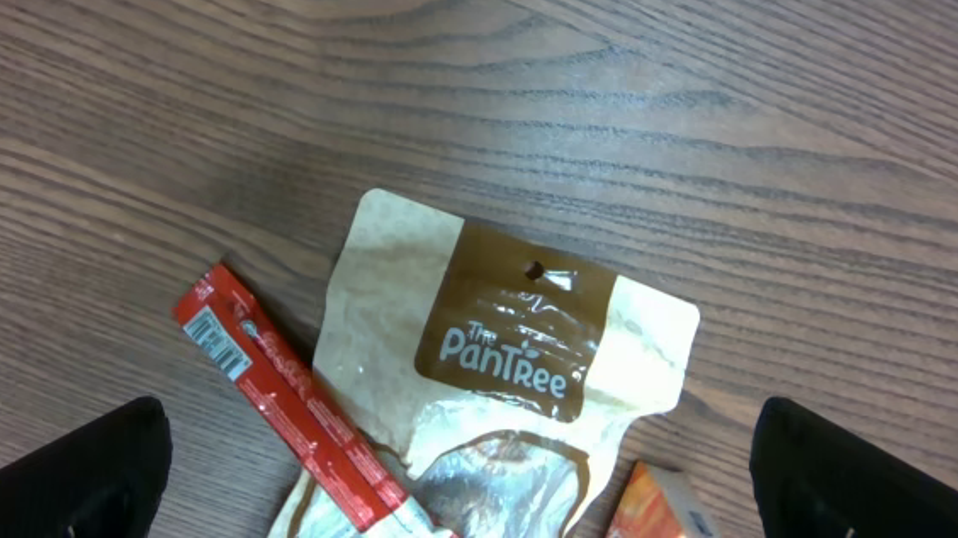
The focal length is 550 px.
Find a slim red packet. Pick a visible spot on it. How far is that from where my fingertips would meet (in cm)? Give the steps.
Where the fingertips would meet: at (446, 429), depth ≈ 9.5 cm
Slim red packet: at (225, 323), depth ≈ 23.2 cm
Forward = object depth - fingertip depth = 23.2 - 9.5 = 13.7 cm
Right of the fingertips ≈ -9.5 cm
Down from the fingertips ≈ 0.4 cm
Distance = √(forward² + right² + down²) = √(13.7² + (-9.5)² + 0.4²) = 16.7 cm
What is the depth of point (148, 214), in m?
0.232
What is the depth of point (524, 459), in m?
0.222
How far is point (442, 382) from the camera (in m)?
0.217
